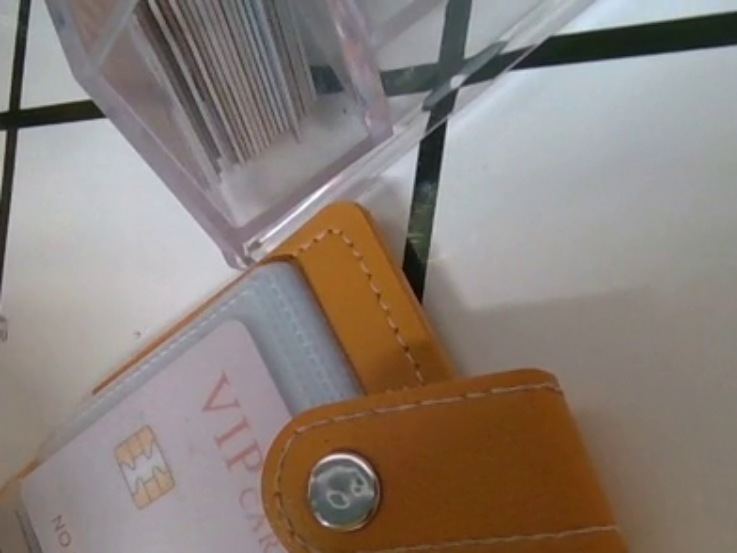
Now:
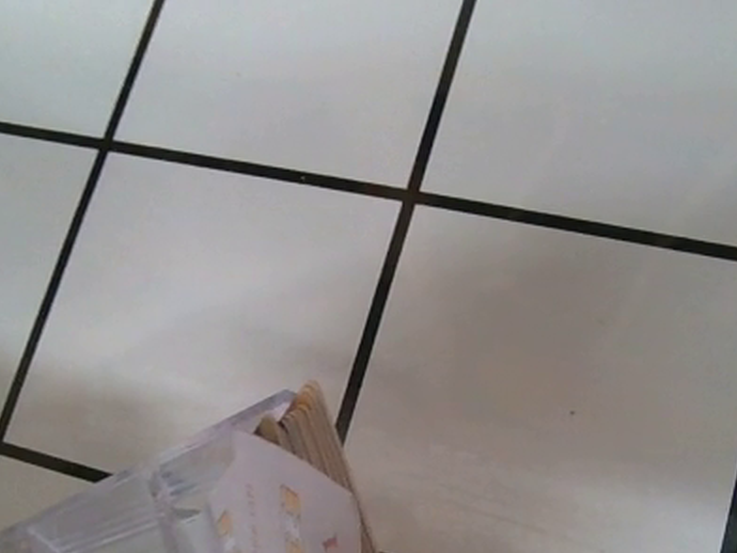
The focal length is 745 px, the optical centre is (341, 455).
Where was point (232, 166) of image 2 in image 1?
out of view
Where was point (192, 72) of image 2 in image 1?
out of view
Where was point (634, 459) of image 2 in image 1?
out of view
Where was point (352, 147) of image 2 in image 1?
out of view
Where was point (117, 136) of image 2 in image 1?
out of view
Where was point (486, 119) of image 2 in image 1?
out of view
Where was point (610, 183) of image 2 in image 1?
out of view
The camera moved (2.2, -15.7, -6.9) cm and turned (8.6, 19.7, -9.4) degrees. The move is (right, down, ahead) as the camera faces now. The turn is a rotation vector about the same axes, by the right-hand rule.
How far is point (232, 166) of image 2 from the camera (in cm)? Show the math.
In image 1: out of view, so can't triangulate
Depth ≈ 22.2 cm
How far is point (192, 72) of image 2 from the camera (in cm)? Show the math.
In image 1: out of view, so can't triangulate
Depth ≈ 23.2 cm
